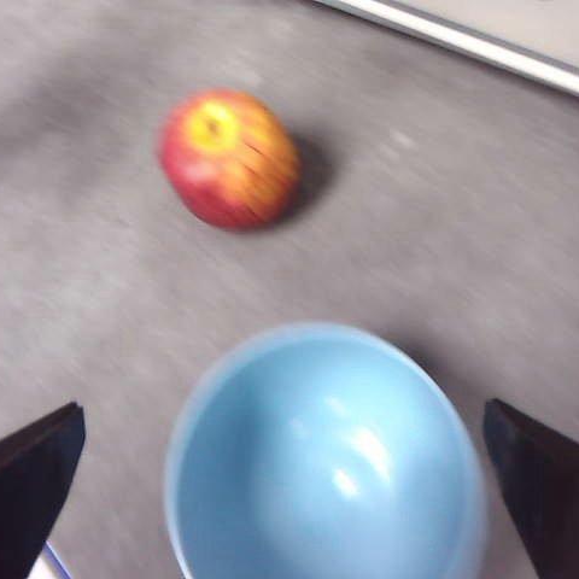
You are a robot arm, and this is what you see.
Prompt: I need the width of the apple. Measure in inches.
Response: 2.7

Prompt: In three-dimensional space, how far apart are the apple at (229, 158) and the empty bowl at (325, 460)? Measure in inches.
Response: 6.3

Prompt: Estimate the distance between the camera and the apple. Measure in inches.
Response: 11.2

